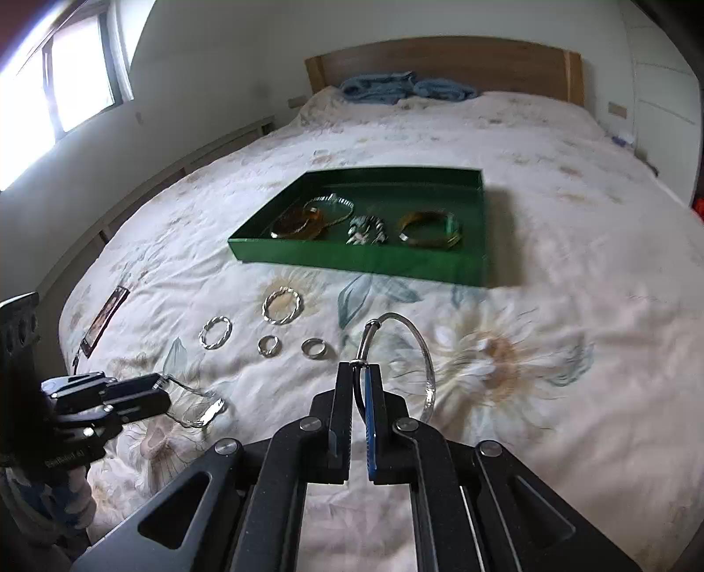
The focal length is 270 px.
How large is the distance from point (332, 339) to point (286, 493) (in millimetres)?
168

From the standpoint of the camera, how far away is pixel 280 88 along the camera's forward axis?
5.303 ft

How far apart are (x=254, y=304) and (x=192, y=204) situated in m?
0.554

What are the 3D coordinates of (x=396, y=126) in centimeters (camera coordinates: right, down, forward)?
(13.4, -61.9, 81.9)

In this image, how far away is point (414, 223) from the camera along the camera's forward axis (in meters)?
0.312

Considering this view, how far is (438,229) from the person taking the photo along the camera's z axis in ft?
0.973

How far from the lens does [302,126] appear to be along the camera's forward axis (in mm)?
1227

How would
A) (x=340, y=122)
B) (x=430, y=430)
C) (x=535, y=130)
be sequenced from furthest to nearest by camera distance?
(x=340, y=122)
(x=535, y=130)
(x=430, y=430)

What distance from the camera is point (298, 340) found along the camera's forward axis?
224 millimetres

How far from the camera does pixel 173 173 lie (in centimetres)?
120.6

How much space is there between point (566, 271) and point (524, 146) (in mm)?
507

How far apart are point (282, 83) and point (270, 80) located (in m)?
0.125

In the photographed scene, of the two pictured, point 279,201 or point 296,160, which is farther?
point 296,160

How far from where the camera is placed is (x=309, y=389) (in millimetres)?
189

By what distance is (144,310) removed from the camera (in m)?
0.313

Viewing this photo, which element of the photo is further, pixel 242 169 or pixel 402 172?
pixel 242 169

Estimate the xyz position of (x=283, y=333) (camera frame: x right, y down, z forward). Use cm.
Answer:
(-6.6, 3.0, 23.2)

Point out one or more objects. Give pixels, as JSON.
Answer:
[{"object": "dark card", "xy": [103, 318]}, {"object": "thin silver bangle", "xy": [424, 351]}]
